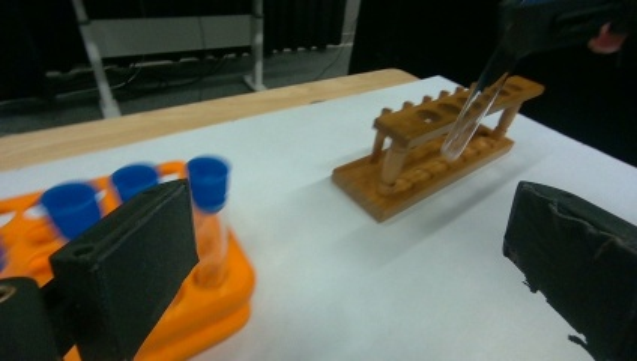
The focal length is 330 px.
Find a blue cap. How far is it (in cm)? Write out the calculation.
Pixel: (209, 169)
Edges: (208, 157), (208, 211)
Apparent size = 211 - 157 = 54 px
Real size ≈ 2.1 cm
Distance from the camera = focal length · real size / apparent size = 330 · 2.1 / 54 = 12.8 cm
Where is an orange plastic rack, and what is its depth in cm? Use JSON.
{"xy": [206, 315], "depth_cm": 15.9}
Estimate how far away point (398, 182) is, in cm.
30.7
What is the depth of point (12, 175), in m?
0.273
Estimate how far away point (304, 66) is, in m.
2.249
